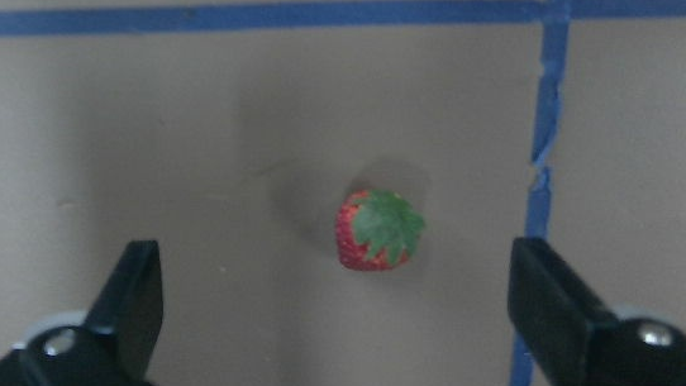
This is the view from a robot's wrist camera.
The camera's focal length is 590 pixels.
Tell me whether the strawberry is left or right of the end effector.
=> right
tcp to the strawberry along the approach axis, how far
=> ~5.3 centimeters
